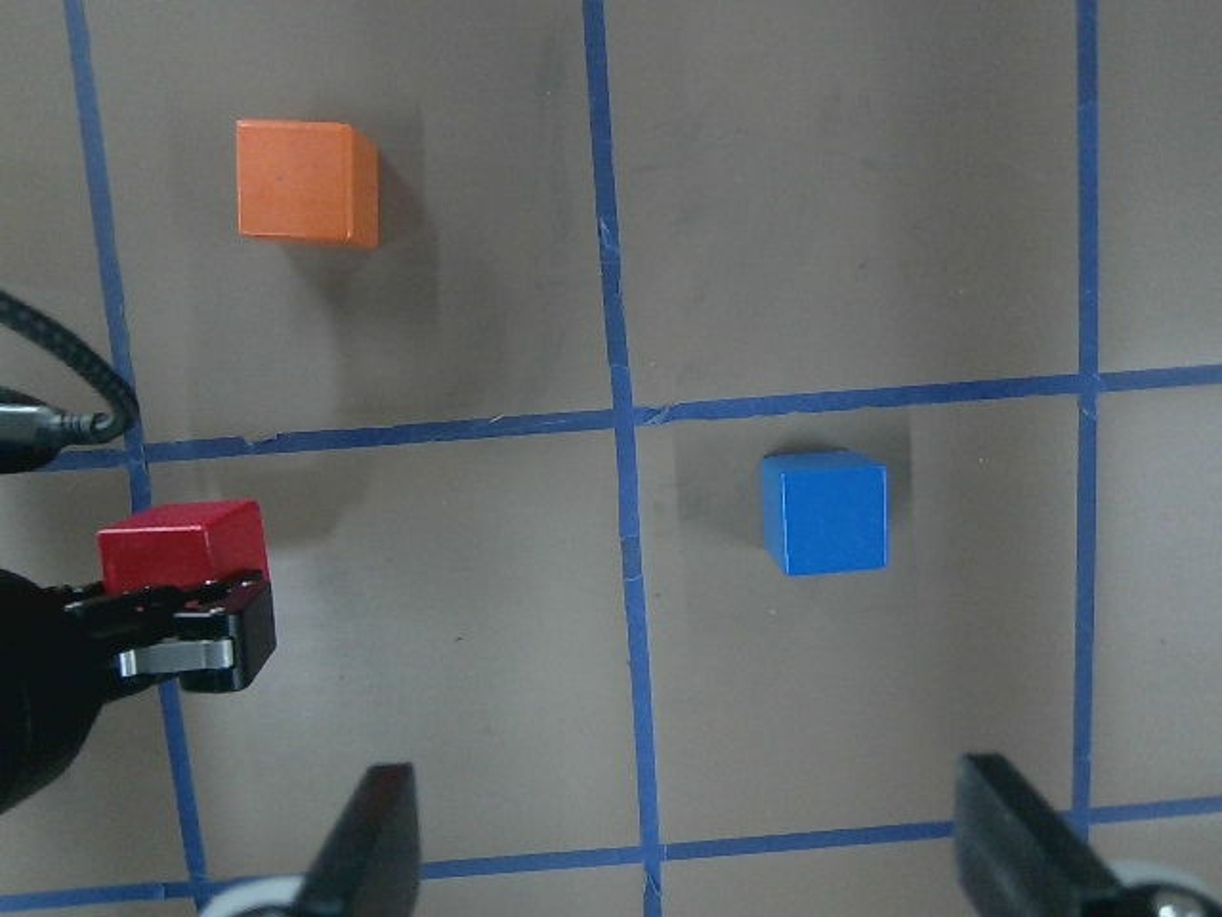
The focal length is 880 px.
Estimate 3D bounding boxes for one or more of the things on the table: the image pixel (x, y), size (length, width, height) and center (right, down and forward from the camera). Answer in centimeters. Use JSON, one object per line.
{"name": "orange cube", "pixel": [296, 182], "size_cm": [5.2, 5.1, 4.9], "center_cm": [-13.4, -12.2, 40.4]}
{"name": "blue cube", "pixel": [823, 512], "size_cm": [5.4, 5.3, 5.0], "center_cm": [10.0, 2.2, 43.0]}

